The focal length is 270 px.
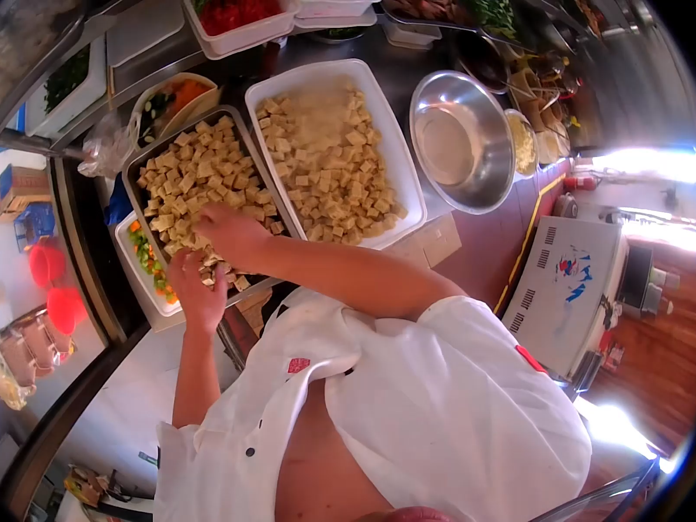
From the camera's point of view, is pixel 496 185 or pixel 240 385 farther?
pixel 496 185

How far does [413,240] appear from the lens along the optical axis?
167.3 centimetres

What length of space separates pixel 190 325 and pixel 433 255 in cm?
158.3

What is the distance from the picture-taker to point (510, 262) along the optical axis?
213.5 centimetres

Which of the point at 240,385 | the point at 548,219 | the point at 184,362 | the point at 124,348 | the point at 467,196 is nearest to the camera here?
the point at 240,385

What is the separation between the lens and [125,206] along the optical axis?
0.476m

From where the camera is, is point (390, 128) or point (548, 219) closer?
point (390, 128)

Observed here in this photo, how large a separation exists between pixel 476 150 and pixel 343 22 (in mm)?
576

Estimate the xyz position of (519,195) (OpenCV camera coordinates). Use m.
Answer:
(1.620, -0.584, 2.065)

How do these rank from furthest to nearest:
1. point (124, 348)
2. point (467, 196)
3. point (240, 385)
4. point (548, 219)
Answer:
point (548, 219) → point (467, 196) → point (124, 348) → point (240, 385)

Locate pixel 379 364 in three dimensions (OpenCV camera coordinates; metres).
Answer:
(0.033, 0.101, 0.248)

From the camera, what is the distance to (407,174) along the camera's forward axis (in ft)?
1.743

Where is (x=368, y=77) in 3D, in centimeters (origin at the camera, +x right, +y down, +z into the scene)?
(5.0, -37.1, 45.0)

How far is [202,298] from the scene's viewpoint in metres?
0.400

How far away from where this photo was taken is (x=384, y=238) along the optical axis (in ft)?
1.799

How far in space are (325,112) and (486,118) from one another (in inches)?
20.00

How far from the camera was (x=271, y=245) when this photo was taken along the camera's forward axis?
366 mm

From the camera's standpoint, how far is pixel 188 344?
1.299ft

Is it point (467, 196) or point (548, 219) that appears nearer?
point (467, 196)

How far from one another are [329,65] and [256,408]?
1.903 feet

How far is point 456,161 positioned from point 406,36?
43.0 centimetres

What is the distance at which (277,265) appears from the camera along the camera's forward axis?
0.372 m

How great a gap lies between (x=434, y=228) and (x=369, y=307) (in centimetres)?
147.4
